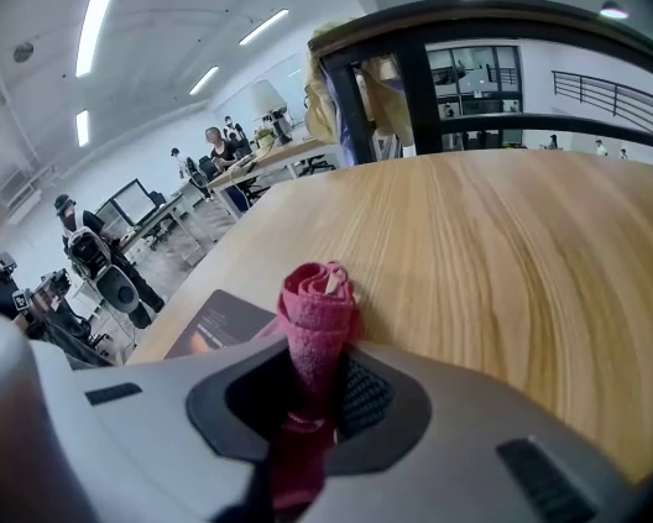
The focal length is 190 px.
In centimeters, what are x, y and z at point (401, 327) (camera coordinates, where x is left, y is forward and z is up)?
(-4.7, 11.3, -4.2)

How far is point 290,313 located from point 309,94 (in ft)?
1.666

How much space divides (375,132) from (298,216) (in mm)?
381

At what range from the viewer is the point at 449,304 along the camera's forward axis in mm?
109

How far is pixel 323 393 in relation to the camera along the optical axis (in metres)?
0.089

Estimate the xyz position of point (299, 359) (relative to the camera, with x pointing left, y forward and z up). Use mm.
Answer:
(12, 83, -46)

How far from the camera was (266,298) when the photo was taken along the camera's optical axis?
169mm

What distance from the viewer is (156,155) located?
3.064 m

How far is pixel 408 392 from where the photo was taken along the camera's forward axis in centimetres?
5.7

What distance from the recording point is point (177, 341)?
0.536 ft

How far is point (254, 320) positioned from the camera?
15.4cm

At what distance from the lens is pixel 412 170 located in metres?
0.239

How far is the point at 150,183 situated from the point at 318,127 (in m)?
5.176

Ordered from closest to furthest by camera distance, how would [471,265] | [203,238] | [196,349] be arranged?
[471,265] → [196,349] → [203,238]

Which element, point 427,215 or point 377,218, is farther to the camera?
point 377,218

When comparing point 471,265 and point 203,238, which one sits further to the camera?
point 203,238

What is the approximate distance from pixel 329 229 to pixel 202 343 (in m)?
0.179

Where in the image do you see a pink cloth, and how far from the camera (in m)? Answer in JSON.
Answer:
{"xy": [315, 301], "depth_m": 0.085}
